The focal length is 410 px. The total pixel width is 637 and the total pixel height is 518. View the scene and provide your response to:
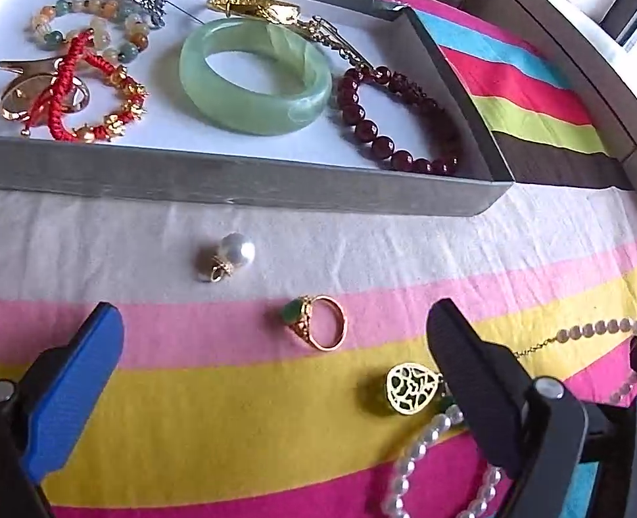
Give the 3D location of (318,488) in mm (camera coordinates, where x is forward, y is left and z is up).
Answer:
(122, -2, -78)

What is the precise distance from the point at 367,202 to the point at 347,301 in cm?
4.5

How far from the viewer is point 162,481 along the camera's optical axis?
0.105 metres

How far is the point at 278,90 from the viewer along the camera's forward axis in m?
0.197

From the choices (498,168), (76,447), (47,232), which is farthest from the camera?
(498,168)

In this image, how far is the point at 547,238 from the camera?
0.771ft

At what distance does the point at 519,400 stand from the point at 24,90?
191mm

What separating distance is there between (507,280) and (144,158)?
18.2 centimetres

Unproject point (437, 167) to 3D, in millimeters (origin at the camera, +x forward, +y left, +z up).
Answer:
(202, -63, 46)

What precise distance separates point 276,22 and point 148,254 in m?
0.146

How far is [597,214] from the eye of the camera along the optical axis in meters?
0.285

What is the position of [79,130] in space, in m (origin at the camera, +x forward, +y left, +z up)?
(0.134, 0.094, 0.048)

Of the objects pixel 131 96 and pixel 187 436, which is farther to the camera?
pixel 131 96

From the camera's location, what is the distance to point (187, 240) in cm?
14.5

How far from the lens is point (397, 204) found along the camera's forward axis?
0.590 feet

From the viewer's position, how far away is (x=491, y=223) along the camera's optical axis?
217 millimetres

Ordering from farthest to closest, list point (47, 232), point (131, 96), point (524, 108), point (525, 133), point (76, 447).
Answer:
point (524, 108) → point (525, 133) → point (131, 96) → point (47, 232) → point (76, 447)

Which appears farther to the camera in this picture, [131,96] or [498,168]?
[498,168]

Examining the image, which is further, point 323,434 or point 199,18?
point 199,18

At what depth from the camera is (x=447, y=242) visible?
0.642ft

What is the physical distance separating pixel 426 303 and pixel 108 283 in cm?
12.8

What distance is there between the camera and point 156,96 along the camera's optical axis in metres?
0.166

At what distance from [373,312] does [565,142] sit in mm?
297
